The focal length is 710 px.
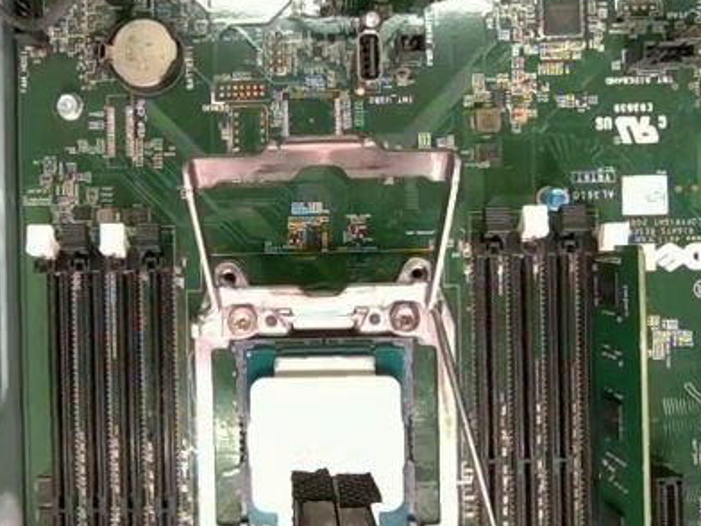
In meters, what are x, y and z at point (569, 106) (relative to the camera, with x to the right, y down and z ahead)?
(0.064, -0.046, 0.210)

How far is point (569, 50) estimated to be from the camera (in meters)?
0.209

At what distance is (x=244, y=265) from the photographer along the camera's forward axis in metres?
0.207

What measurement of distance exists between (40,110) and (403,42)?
4.30 inches

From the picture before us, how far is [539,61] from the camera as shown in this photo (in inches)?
8.22

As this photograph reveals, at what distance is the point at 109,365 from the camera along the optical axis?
20.5 cm

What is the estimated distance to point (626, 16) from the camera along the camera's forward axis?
8.25 inches

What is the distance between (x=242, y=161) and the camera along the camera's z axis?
204 mm

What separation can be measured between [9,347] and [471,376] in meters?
0.134

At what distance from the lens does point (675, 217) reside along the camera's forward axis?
21.2 cm

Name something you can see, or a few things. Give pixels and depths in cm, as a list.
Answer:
- cover [322,161]: 20.5 cm
- cpu [324,437]: 20.1 cm

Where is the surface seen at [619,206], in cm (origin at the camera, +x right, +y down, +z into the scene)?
(7.8, -1.7, 21.2)

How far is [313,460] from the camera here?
0.660ft

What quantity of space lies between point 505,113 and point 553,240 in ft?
0.130
